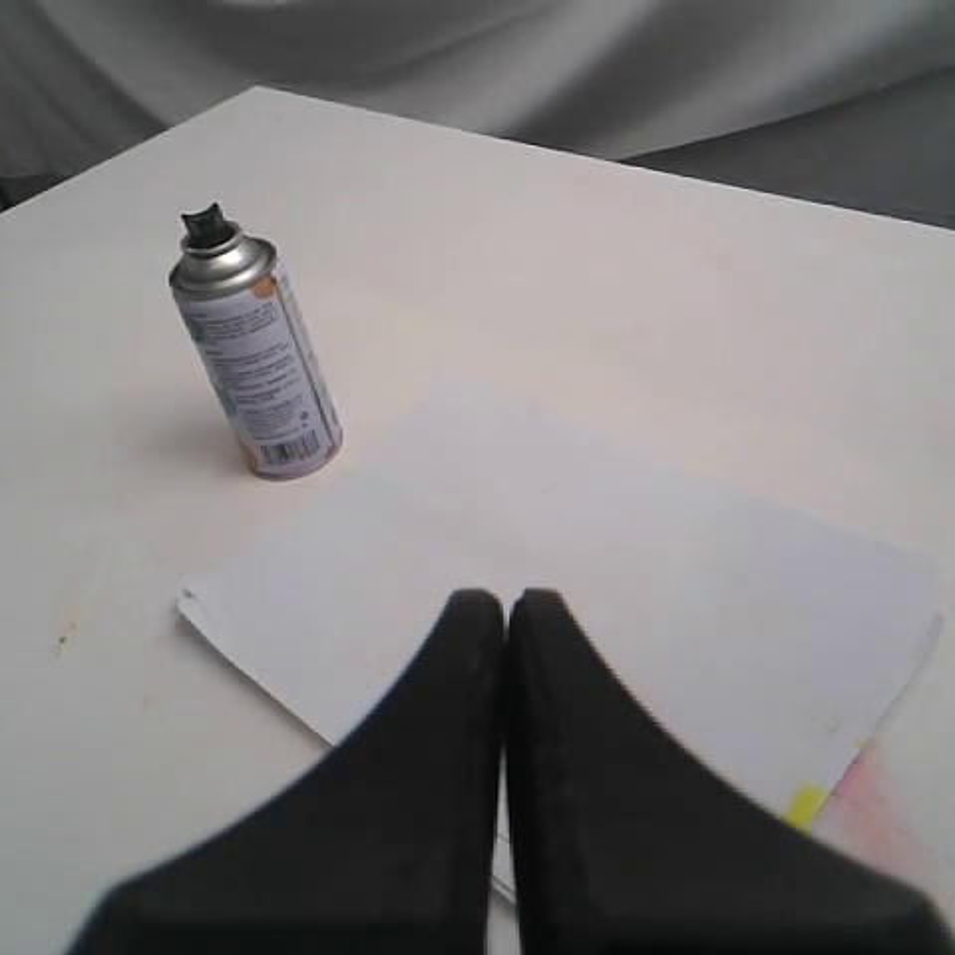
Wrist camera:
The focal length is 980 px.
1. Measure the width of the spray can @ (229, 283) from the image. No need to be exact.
That'd be about 6 cm.
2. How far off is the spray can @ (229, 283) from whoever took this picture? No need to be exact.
I'd estimate 49 cm.
